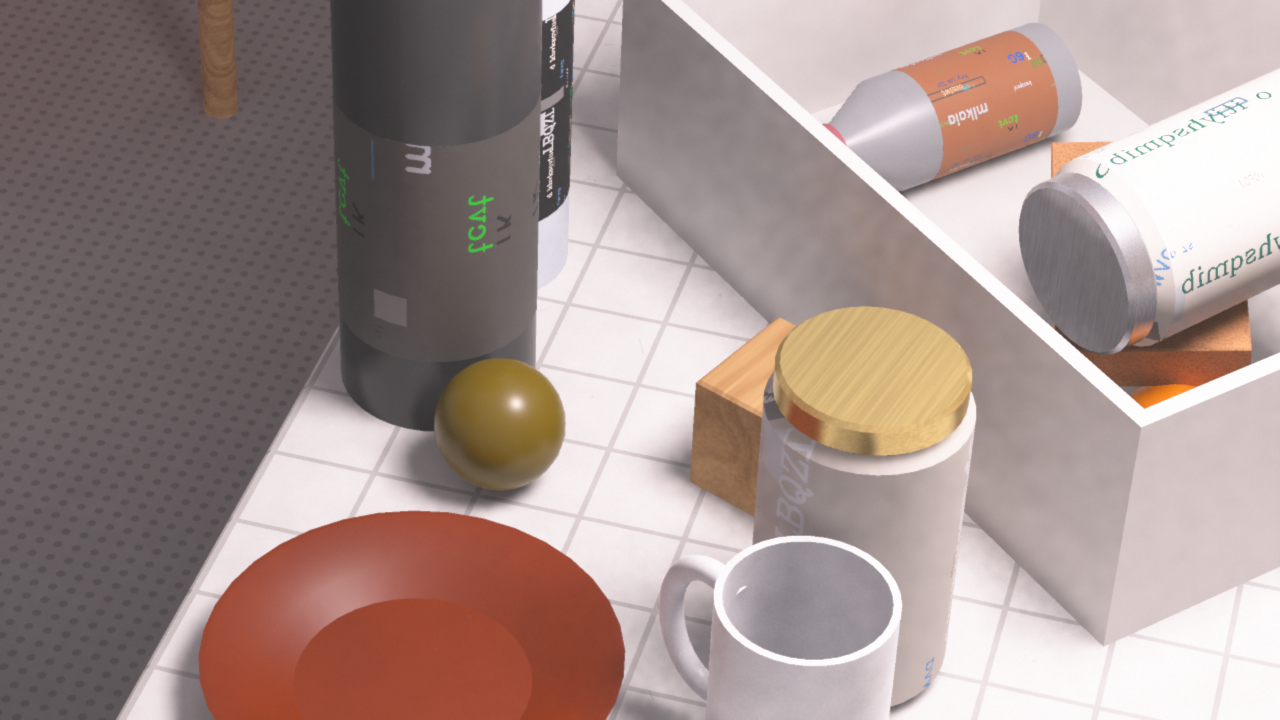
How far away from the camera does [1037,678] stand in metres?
1.358

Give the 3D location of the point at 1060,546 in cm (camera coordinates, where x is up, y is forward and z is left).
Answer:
(-7.8, 137.7, -17.5)

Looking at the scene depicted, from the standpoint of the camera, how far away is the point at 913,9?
165.6 centimetres

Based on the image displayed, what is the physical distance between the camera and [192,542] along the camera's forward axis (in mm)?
2308

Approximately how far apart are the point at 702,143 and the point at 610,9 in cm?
22.0

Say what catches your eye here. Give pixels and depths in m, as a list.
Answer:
- bottle (962, 106): 1.584 m
- jar (1161, 223): 1.345 m

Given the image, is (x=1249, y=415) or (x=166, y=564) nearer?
(x=1249, y=415)

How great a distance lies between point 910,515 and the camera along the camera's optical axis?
126.8cm

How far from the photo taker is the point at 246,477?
2.363 m

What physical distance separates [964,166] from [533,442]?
1.027ft

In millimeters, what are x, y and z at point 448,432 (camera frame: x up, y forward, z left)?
(-31, 1408, 81)

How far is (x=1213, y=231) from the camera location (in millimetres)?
1353

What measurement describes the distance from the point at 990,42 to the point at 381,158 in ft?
1.220

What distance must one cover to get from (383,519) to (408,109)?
173mm

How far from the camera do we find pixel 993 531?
1.420 m

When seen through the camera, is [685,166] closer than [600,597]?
No

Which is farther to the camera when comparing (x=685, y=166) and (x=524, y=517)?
(x=685, y=166)

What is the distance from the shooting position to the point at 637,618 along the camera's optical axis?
4.518 ft
